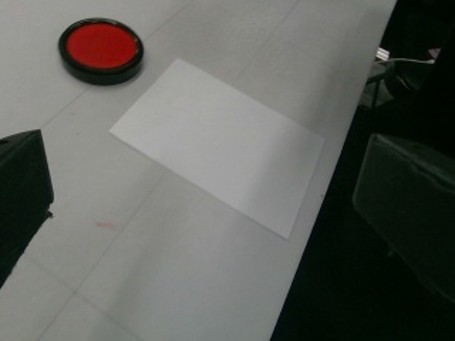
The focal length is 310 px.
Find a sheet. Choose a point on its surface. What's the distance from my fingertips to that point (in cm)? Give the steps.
Where the fingertips would meet: pixel (195, 157), depth ≈ 10.8 cm
Sheet: pixel (222, 147), depth ≈ 24.0 cm
Forward = object depth − fingertip depth = 24.0 − 10.8 = 13.2 cm
Right of the fingertips ≈ 2.7 cm
Down from the fingertips ≈ -1.4 cm
Distance = √(forward² + right² + down²) = √(13.2² + 2.7² + (-1.4)²) = 13.5 cm
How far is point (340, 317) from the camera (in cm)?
20.0
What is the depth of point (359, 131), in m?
0.29
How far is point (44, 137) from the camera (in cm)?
21.6
